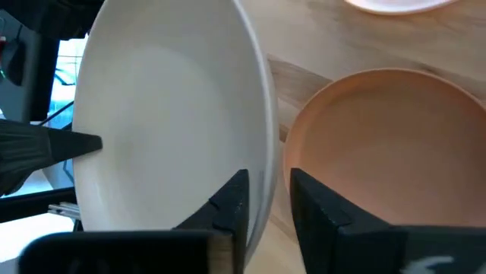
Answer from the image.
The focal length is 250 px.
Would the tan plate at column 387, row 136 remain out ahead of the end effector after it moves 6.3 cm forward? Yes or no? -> Yes.
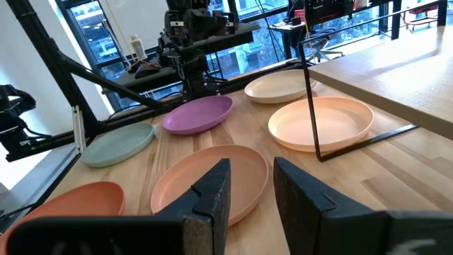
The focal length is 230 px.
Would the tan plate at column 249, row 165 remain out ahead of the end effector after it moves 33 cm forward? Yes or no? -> No.
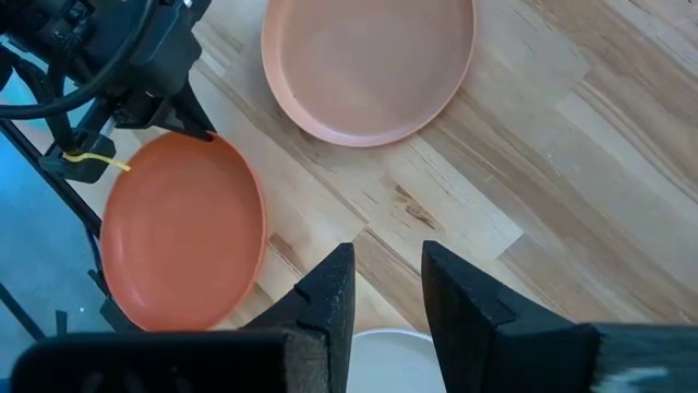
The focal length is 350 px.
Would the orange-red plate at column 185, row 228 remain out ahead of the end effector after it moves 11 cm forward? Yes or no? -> Yes.
